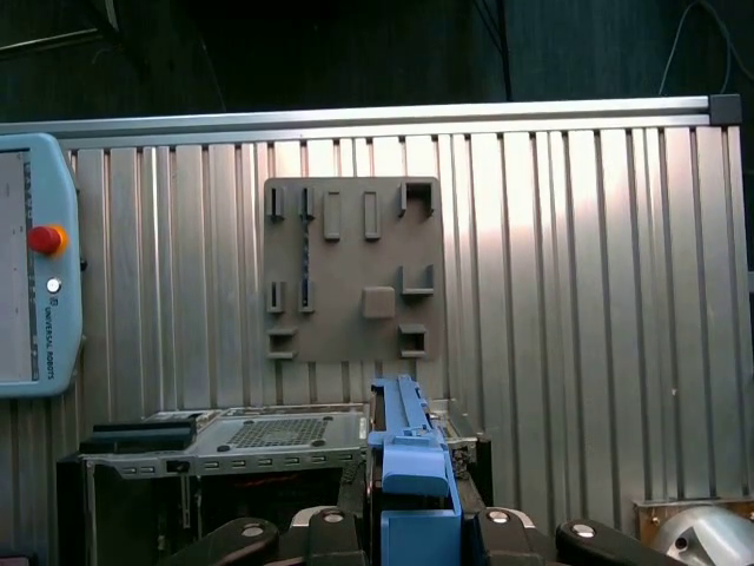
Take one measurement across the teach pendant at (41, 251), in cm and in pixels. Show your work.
True span ≈ 29.1 cm
Opposite edges: (41, 133), (41, 396)
Apparent span = 396 - 133 = 263 px
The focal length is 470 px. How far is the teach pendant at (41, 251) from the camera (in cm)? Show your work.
Depth = focal length · true span / apparent span = 470 · 29.1 / 263 = 52.0 cm
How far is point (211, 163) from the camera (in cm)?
55.7
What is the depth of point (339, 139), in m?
0.560
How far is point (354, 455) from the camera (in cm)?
38.2
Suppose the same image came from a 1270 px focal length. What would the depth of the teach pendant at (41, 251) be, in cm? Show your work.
Depth = focal length · true span / apparent span = 1270 · 29.1 / 263 = 140.5 cm
